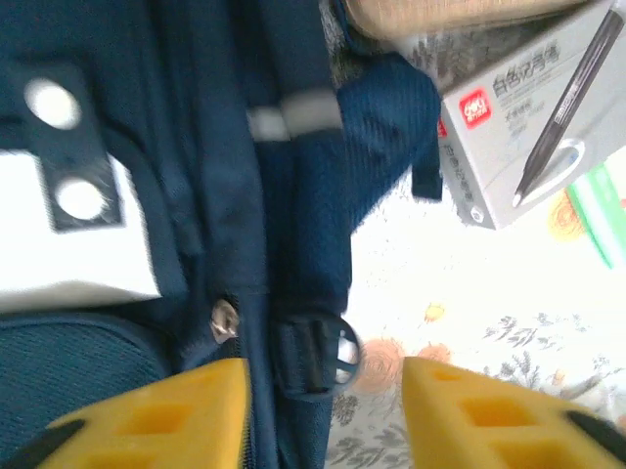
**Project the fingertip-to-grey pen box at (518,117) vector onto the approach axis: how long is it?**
14.1cm

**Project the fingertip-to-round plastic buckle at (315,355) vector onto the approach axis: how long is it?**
5.2cm

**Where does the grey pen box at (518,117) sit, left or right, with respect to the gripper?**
right

